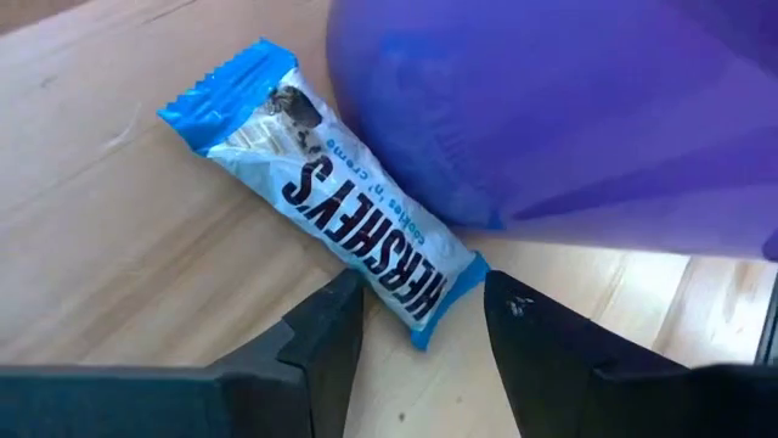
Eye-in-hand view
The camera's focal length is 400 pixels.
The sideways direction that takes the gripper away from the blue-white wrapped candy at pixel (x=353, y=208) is right.
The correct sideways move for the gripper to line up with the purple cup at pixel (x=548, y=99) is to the right.
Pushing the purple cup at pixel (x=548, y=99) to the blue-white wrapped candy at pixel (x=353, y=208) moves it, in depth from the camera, farther
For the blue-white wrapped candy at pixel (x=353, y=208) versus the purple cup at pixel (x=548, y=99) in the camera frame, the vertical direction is down.
